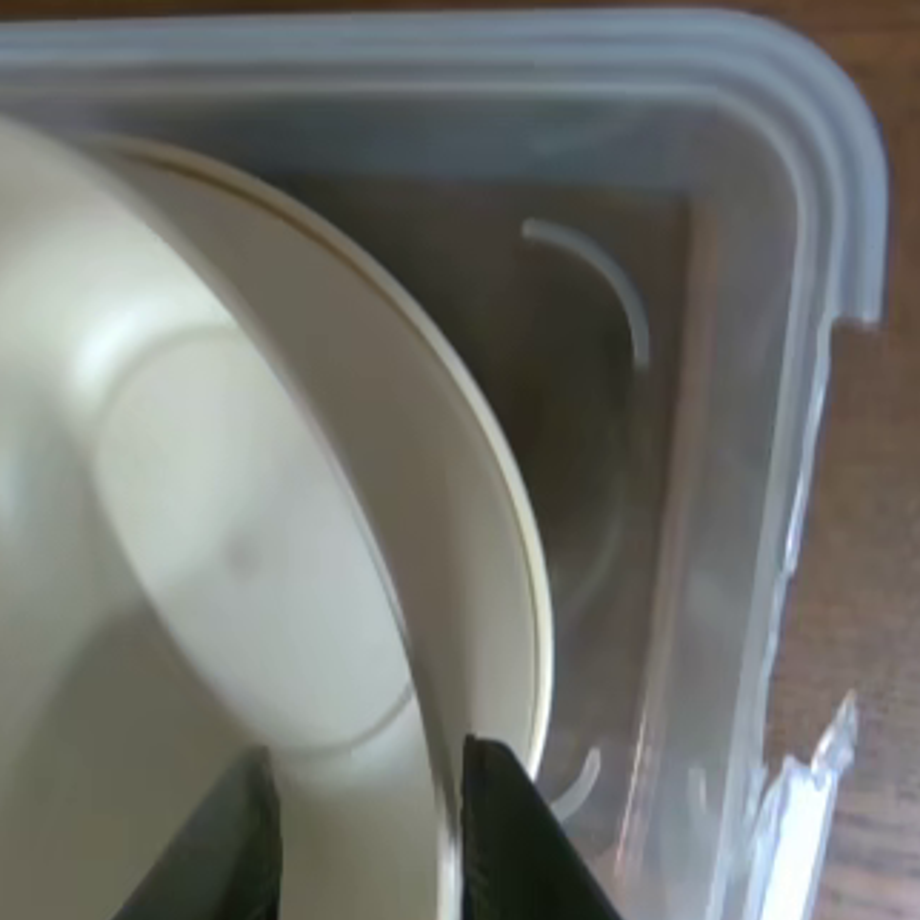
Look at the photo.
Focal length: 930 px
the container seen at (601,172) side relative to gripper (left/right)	Right
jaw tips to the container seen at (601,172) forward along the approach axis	13 cm
